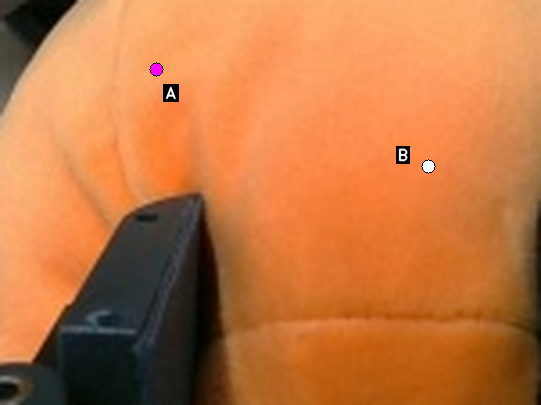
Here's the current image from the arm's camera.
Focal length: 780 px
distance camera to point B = 3 inches
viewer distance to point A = 4 inches
